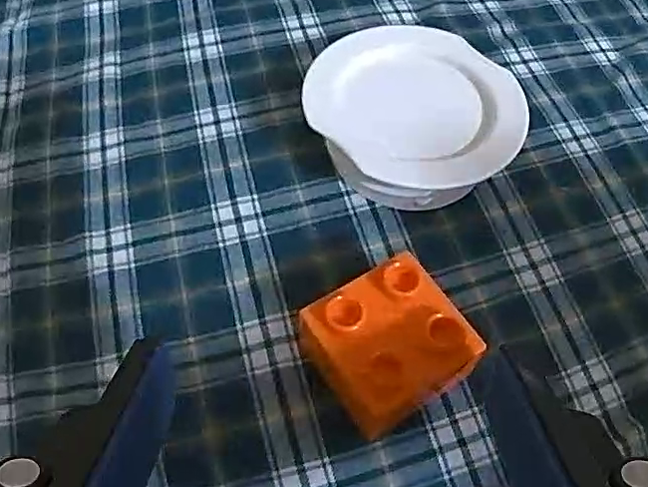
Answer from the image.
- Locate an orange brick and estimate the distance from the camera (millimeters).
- column 391, row 354, 132 mm
